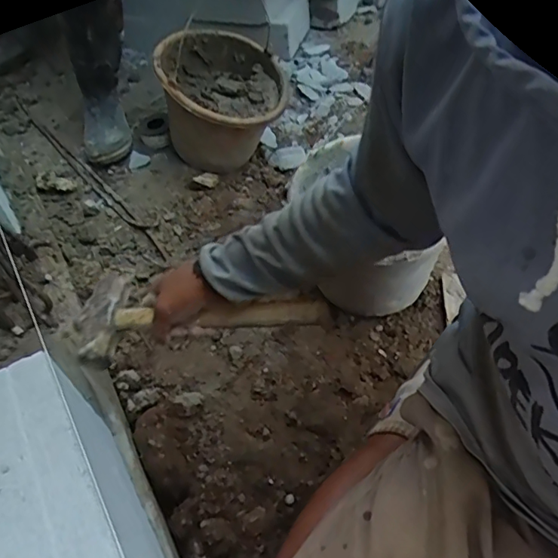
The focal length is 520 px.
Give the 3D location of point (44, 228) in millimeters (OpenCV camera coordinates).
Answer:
(-406, -87, 905)

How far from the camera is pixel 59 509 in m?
0.387

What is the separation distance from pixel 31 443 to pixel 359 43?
4.522ft

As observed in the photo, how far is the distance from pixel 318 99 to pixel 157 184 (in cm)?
46.0

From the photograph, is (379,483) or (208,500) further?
(208,500)

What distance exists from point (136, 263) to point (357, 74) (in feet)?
2.614

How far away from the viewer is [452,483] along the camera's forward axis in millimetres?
405

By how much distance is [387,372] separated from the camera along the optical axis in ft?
2.620

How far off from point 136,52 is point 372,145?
4.549 feet

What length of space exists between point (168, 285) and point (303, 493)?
0.360 metres

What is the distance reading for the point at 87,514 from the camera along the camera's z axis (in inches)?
15.12

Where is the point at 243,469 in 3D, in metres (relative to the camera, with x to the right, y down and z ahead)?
(-0.050, 0.272, 0.748)

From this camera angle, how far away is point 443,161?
0.289 metres

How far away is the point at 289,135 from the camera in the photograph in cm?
126.9

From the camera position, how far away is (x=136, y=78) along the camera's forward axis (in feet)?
5.006

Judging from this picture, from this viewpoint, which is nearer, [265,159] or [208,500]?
[208,500]

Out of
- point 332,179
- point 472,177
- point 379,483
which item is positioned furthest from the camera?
point 332,179

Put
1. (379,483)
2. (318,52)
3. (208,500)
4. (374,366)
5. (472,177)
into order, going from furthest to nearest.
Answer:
1. (318,52)
2. (374,366)
3. (208,500)
4. (379,483)
5. (472,177)

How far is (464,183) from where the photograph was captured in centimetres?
28.0

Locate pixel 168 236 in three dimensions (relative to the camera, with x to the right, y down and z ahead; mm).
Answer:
(-215, -83, 1020)

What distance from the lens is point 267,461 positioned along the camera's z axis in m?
0.751

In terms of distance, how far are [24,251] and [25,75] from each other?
0.966 m

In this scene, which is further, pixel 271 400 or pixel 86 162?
pixel 86 162
